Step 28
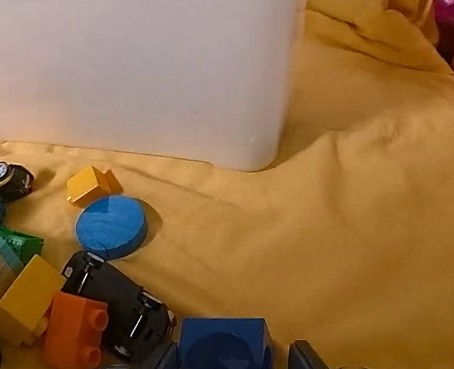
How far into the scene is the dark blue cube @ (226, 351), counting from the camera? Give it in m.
~0.137 meters
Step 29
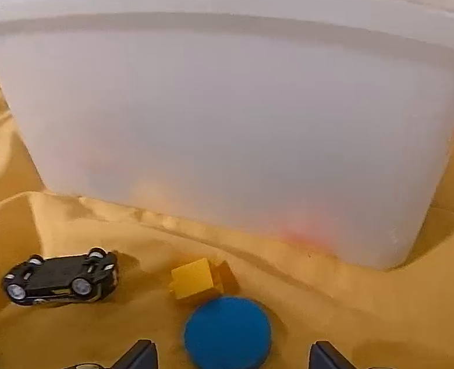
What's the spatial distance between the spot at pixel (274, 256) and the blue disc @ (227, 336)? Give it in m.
~0.056 meters
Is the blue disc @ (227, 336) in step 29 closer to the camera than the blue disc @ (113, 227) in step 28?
Yes
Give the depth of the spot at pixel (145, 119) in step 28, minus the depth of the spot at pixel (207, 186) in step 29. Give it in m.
0.037 meters
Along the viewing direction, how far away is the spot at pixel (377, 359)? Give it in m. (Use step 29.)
~0.171 meters
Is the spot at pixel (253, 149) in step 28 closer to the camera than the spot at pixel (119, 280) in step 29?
No
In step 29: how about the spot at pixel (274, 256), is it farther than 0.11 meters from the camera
Yes
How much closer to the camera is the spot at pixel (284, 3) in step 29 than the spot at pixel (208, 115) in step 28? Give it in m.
0.116 meters
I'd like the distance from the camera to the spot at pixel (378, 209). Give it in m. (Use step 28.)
~0.233 meters
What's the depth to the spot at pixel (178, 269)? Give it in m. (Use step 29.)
~0.200 meters
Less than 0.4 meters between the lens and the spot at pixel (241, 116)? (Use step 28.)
Yes
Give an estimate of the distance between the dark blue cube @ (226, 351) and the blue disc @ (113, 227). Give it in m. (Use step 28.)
~0.111 meters
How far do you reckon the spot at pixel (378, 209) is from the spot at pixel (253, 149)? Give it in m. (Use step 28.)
~0.080 meters
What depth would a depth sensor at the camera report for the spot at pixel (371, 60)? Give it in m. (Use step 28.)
~0.372 meters
